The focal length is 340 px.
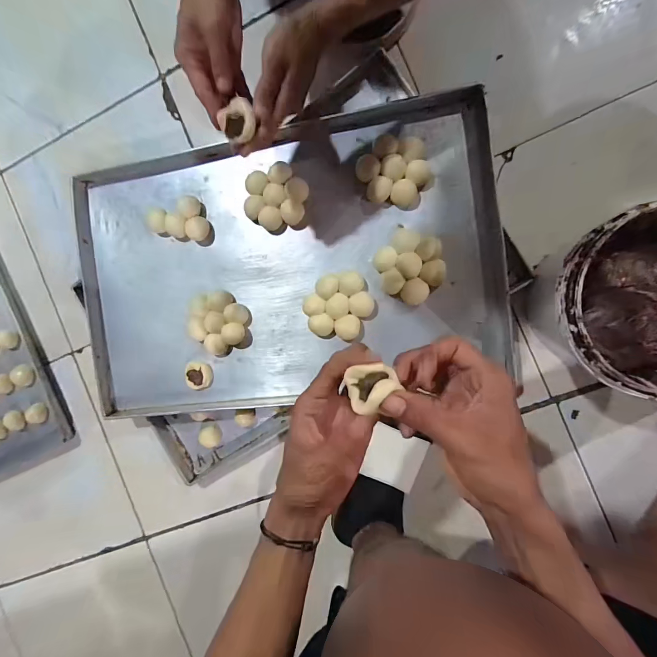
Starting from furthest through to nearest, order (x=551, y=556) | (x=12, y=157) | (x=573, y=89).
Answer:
(x=12, y=157)
(x=573, y=89)
(x=551, y=556)

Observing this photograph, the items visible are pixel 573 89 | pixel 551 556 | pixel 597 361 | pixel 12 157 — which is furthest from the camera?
pixel 12 157

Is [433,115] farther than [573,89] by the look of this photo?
No

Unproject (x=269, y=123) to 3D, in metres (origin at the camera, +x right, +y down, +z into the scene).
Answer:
(-0.068, -0.235, 0.375)

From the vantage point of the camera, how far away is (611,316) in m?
0.431

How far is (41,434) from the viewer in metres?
0.683

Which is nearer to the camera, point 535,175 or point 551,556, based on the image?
point 551,556

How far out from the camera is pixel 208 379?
1.958 feet

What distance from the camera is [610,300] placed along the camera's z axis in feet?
1.394

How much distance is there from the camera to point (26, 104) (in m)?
0.659

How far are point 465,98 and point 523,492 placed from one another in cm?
52.8

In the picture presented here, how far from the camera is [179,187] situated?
58.8 centimetres

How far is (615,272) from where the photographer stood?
41.3 cm

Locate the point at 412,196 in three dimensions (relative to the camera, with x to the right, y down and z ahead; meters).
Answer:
(0.132, -0.211, 0.532)

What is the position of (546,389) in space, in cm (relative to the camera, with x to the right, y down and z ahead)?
(35.1, 9.6, 56.3)

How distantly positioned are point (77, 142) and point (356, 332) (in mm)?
684

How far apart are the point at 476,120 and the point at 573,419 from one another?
49.1cm

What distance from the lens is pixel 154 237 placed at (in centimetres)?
59.4

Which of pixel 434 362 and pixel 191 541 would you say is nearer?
pixel 434 362

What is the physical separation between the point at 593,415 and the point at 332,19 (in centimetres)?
65.5

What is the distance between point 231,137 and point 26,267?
22.99 inches

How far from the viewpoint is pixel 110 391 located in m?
0.620

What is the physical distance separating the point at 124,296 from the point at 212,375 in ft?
0.729
